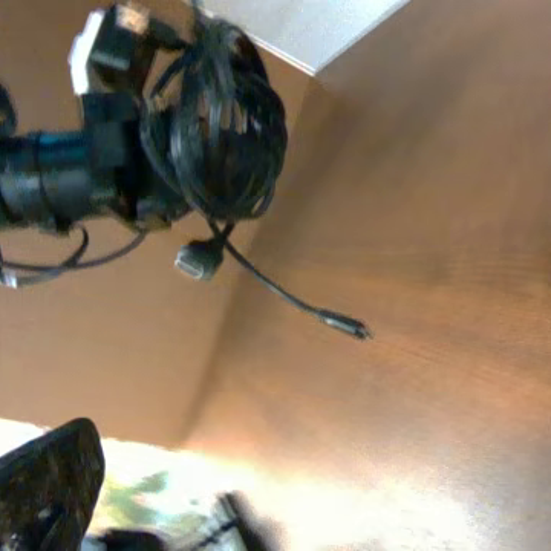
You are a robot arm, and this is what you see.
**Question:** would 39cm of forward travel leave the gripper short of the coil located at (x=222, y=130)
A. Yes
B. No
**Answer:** B

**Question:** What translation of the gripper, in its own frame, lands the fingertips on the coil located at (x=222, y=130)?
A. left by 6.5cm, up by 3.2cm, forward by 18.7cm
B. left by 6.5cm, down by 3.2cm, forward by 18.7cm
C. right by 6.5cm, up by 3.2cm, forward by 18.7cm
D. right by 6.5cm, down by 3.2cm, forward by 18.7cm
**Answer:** A

